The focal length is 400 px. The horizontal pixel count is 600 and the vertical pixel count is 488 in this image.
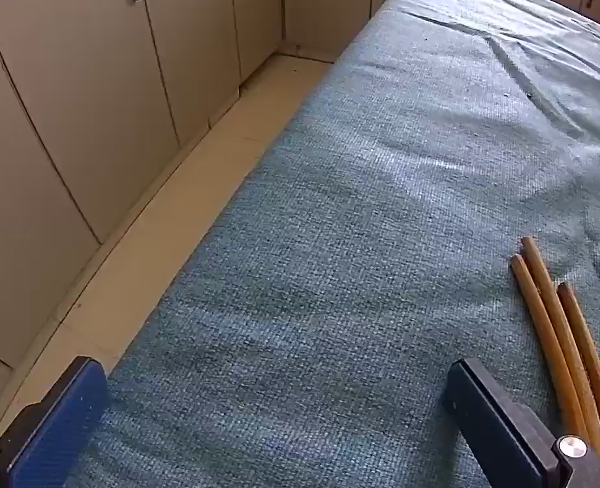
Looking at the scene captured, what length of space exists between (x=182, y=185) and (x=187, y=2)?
53.4 cm

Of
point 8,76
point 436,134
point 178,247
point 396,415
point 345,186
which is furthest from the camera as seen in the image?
point 178,247

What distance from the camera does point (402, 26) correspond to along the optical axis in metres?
0.252

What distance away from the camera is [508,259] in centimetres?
13.9

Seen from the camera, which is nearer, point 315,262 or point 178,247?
point 315,262

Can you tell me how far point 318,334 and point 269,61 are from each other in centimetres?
164.8

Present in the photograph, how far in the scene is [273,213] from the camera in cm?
14.6

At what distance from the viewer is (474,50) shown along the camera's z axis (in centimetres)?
23.8

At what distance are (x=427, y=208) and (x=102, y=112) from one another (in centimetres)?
85.4

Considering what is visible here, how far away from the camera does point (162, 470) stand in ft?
0.306

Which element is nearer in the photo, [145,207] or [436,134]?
[436,134]

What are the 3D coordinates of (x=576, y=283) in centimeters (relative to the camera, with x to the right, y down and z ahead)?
(11.2, 1.6, 13.4)

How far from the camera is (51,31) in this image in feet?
1.848

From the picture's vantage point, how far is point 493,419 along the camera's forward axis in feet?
0.269

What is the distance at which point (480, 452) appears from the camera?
0.086 metres

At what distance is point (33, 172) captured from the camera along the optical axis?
0.661 metres

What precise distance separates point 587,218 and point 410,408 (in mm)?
128

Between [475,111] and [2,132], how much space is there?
28.79 inches

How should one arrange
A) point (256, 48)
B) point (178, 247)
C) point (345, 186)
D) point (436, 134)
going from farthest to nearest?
point (256, 48) → point (178, 247) → point (436, 134) → point (345, 186)

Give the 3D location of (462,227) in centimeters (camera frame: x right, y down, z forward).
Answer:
(6.3, -0.6, 14.6)

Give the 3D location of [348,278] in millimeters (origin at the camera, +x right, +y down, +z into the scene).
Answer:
(16, 11, 131)

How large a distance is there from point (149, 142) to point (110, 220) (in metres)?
0.233

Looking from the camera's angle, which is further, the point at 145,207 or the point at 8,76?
the point at 145,207
